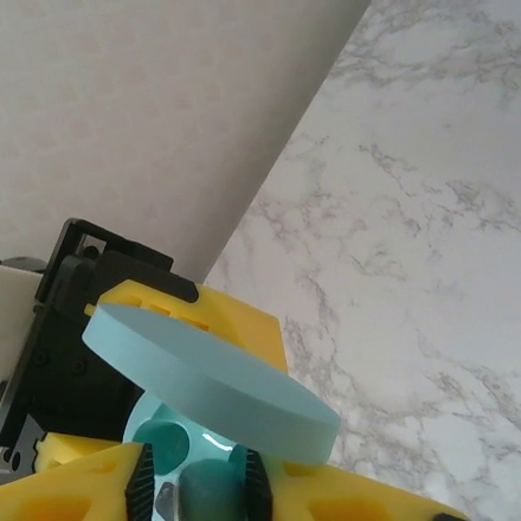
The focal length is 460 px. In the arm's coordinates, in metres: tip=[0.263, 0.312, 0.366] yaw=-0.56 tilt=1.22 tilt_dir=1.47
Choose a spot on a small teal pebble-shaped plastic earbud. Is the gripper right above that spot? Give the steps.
Small teal pebble-shaped plastic earbud: at (211, 503)
Going straight down, the gripper lands at: (205, 459)
Error right in the picture ~ 0.004 m
Error up in the picture ~ -0.008 m
Picture right, in the arm's axes = (cos(yaw), sin(yaw)) = (cos(-0.56), sin(-0.56)) = (0.847, -0.531)
Picture up, in the arm's axes = (-sin(yaw), cos(yaw)) = (0.531, 0.847)
Move = error right * picture right + error up * picture up = 0.004 * (0.847, -0.531) + (-0.008) * (0.531, 0.847) = (-0.001, -0.009) m
Goal = tip + move = (0.263, 0.312) + (-0.001, -0.009) = (0.262, 0.303) m
Length of the move = sqrt((-0.001)**2 + (-0.009)**2) = 0.009 m
Lined up (within 0.02 m)? 0.009 < 0.02, so yes
